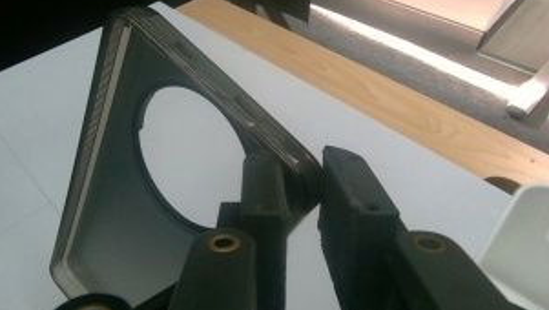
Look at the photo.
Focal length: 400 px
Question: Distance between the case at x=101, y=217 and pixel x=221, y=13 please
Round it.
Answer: They're about 0.53 m apart.

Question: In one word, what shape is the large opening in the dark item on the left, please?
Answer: Round

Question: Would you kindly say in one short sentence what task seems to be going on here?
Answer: The gripper seems to be handling a phone case over a white table.

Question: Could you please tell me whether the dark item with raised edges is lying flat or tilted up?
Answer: Tilted up

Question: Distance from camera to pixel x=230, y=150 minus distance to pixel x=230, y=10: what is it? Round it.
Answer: My estimate is -0.24 m.

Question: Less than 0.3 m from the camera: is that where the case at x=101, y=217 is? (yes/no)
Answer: yes

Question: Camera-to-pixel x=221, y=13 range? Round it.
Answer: I'd say 0.64 m.

